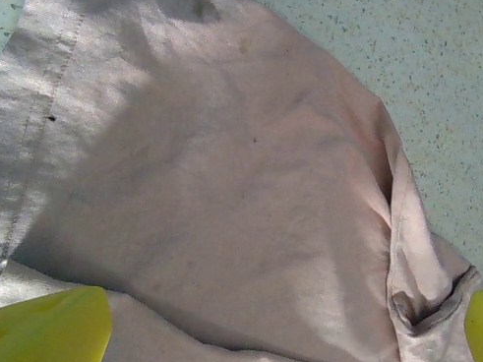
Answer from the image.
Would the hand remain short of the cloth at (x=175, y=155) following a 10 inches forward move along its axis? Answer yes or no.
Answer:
no
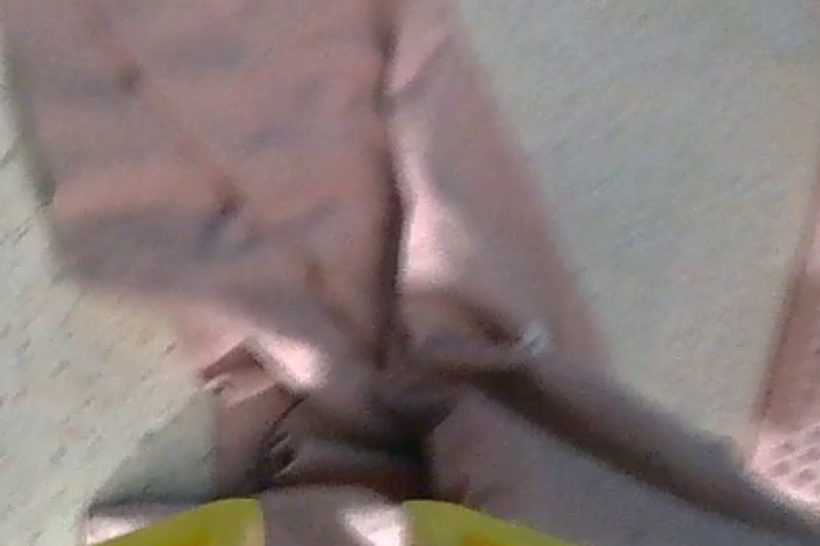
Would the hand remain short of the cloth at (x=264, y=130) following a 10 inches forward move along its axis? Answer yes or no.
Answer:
no
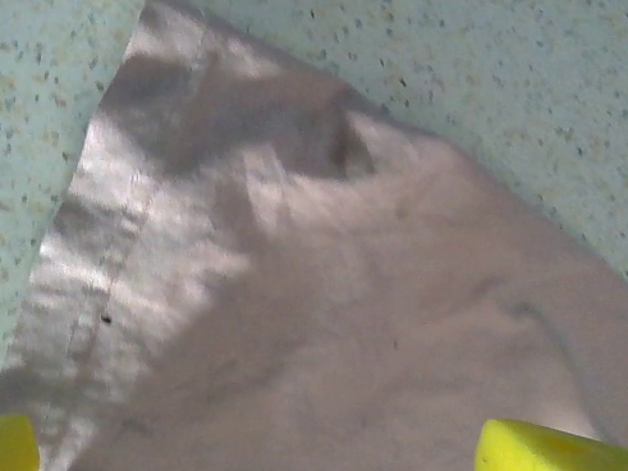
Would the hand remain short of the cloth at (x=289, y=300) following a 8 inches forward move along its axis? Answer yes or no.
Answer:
no
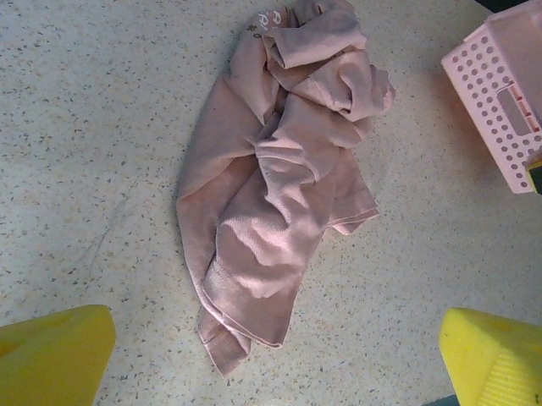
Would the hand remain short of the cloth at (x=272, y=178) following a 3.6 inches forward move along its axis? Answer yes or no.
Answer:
yes
